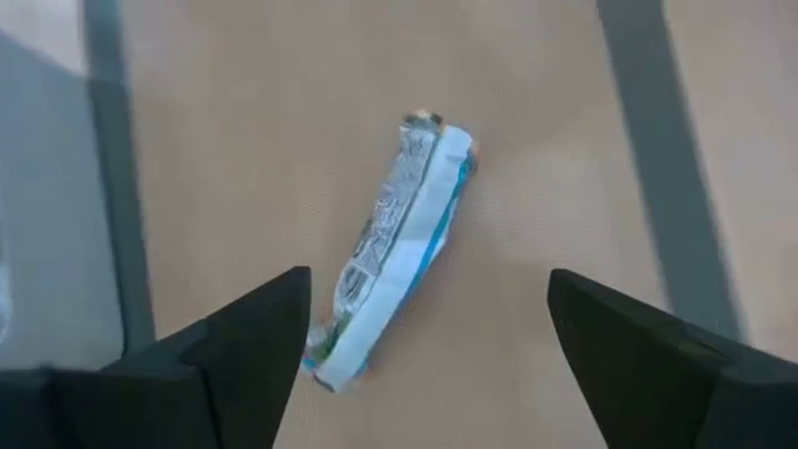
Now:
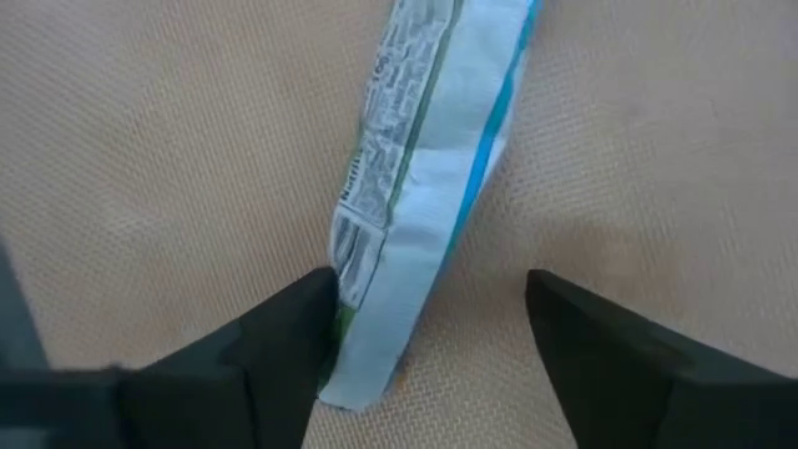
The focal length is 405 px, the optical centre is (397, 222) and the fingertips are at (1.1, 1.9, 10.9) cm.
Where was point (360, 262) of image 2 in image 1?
[361, 289]
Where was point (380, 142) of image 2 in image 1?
[380, 233]
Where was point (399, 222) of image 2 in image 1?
[385, 272]
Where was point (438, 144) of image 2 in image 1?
[410, 237]
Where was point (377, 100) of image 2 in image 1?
[380, 212]
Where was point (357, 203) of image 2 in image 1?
[362, 260]
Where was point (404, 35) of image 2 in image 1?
[396, 179]
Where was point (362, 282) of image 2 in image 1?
[359, 300]
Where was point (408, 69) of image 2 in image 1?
[397, 201]
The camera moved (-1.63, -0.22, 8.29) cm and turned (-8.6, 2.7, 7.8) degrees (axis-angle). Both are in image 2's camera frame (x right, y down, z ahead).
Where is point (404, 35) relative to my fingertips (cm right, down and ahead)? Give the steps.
Same point in image 1: (396, 179)
Lens distortion: small
With the camera's turn undone = (396, 179) rotated by (8.6, -2.7, -7.8) degrees = (366, 118)
Shift in y = 118 − 35 = 83 px
Pixels from centre = 118 − 222 = -104 px
Depth = (focal length × move down − pixels from centre × move ahead) ÷ shift = (405 × (-0.22) − (-104) × 8.29) ÷ 83 = (-89.1 − (-862.16)) ÷ 83 = 773.06 ÷ 83 = 9.3 cm
Right of the camera = (x − centre x) × depth ÷ focal length = (404 − 397) × 9.3 ÷ 405 = 0.2 cm
Down from the camera = (y − centre y) × depth ÷ focal length = (35 − 222) × 9.3 ÷ 405 = -4.3 cm
From the fingertips = (right, down, depth) − fingertips = (0.2, -4.3, 9.3) − (1.1, 1.9, 10.9) = (-0.9, -6.2, -1.6) cm
Would closing now pinch that exact spot? no
